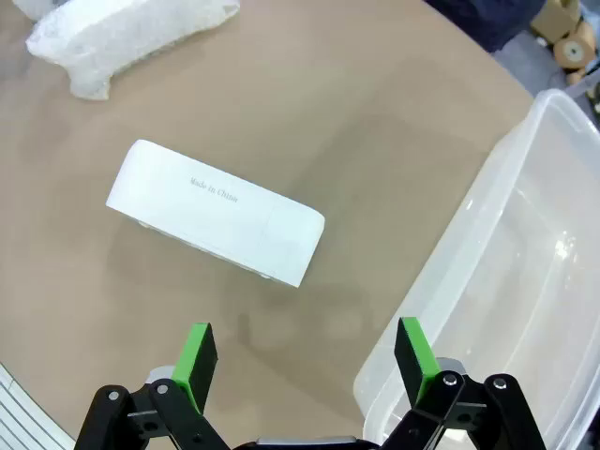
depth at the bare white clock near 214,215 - 19 centimeters
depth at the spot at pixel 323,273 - 27 centimeters
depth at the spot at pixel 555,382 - 25 centimeters
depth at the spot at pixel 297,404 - 25 centimeters
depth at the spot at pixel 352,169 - 29 centimeters
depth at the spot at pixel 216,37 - 28 centimeters
